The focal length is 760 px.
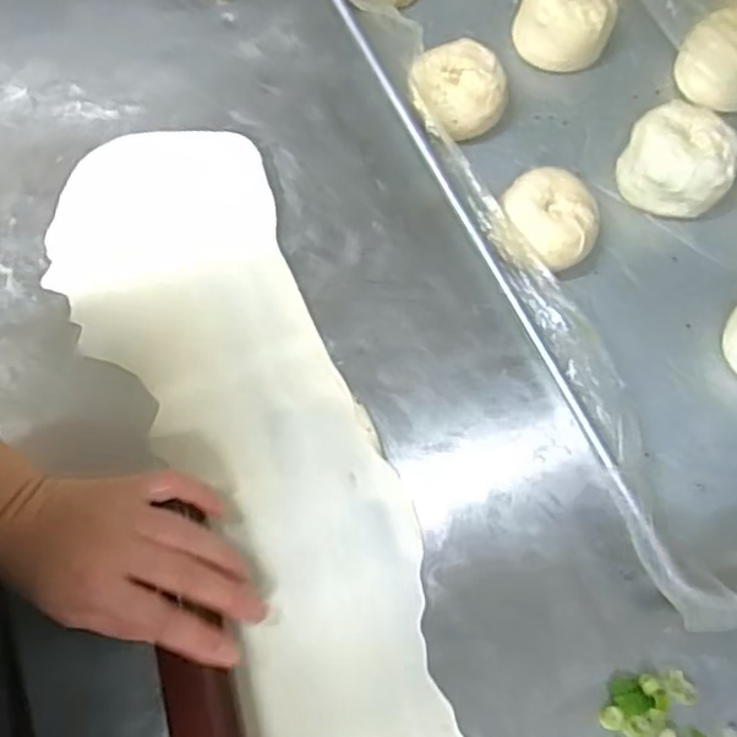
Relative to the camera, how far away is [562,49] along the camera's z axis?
56.3cm

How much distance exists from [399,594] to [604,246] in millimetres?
279

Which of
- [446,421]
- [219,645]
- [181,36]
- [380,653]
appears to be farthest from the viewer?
[181,36]

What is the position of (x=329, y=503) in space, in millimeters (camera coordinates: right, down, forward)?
(-24, 85, 475)

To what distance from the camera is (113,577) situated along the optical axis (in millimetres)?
398

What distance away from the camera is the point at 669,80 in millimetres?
577

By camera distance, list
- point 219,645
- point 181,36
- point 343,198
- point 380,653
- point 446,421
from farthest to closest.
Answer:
point 181,36, point 343,198, point 446,421, point 380,653, point 219,645

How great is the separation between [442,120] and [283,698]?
38.8cm

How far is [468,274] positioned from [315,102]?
7.77 inches

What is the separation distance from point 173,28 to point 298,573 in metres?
0.448

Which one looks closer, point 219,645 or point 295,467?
point 219,645

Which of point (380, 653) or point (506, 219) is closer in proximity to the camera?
point (380, 653)

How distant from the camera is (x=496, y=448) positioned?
485 mm

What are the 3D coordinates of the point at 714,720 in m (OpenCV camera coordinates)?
(0.196, 0.199, 0.434)

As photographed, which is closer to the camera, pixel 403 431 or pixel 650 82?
pixel 403 431

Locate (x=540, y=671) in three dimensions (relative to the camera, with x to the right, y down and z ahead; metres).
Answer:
(0.101, 0.178, 0.449)

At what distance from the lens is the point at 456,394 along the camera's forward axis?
49.5cm

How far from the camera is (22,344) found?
50.8 cm

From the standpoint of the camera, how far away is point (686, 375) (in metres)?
0.507

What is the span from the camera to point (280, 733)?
0.428m

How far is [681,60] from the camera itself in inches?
21.65

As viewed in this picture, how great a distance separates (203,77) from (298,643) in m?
0.435

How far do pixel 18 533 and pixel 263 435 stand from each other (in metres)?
0.151
